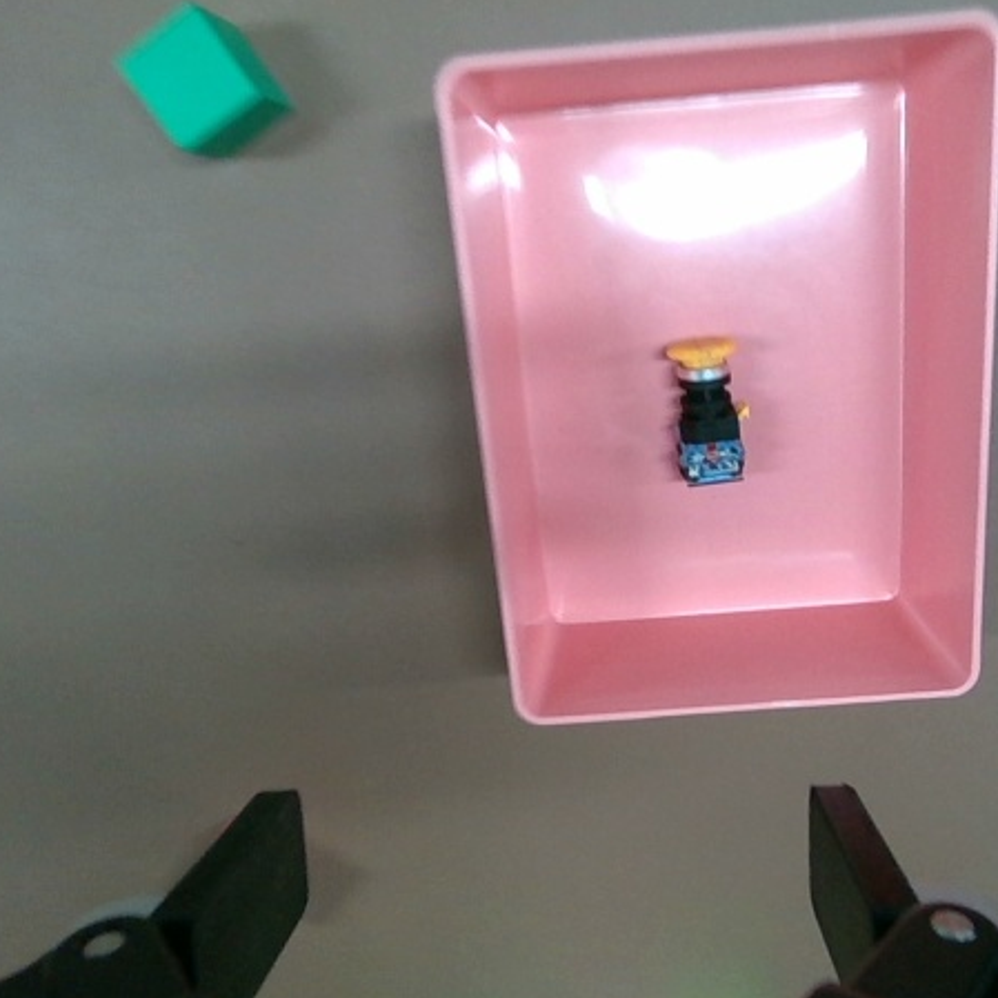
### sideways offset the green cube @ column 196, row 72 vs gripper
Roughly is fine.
Left 19 cm

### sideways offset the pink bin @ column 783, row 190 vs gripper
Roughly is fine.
Right 11 cm

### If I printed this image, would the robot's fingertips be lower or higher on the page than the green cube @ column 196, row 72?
Lower

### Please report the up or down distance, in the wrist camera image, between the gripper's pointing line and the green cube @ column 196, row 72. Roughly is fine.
Up 23 cm

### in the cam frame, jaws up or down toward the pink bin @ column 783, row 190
Up

